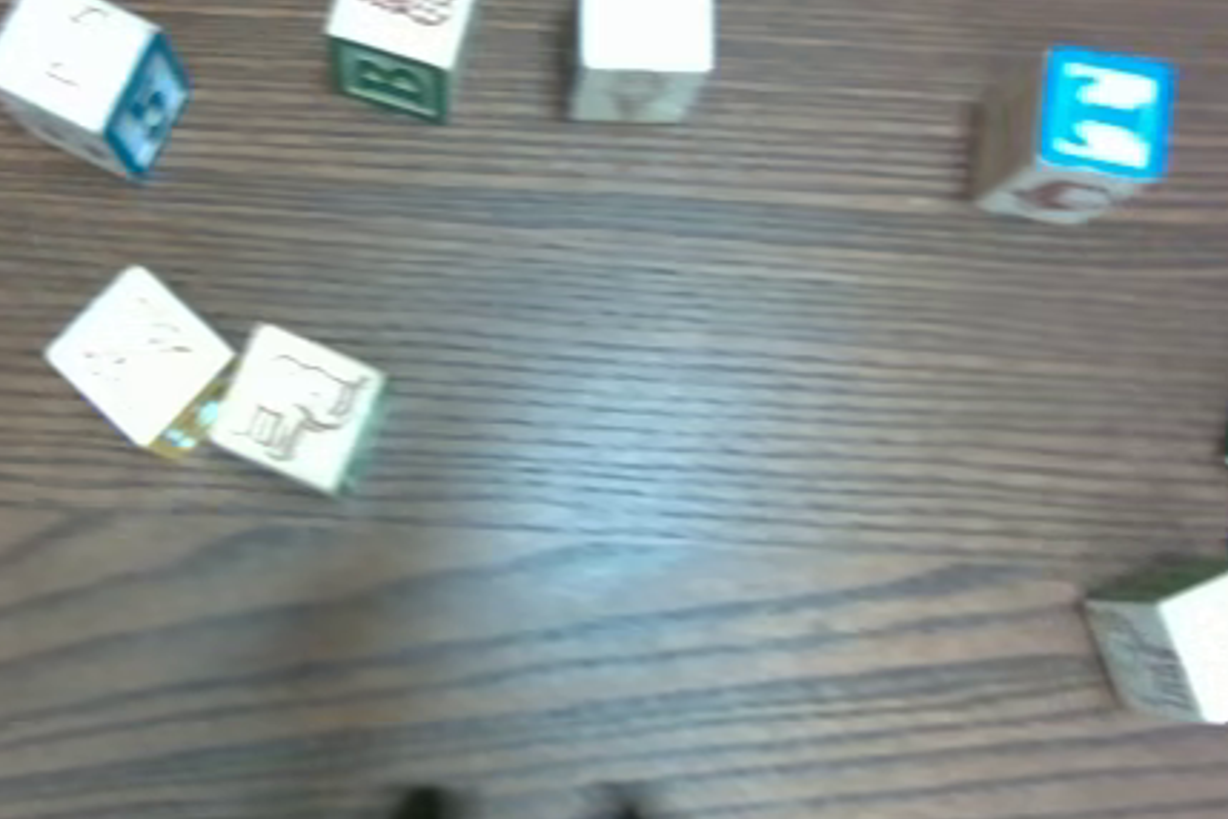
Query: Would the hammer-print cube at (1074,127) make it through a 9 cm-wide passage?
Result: yep
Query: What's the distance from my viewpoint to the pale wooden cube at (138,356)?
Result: The pale wooden cube at (138,356) sits about 20.6 cm away.
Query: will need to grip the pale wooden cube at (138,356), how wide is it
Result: roughly 3.6 cm
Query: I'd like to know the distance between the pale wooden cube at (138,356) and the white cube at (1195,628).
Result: It comes to 24.8 cm.
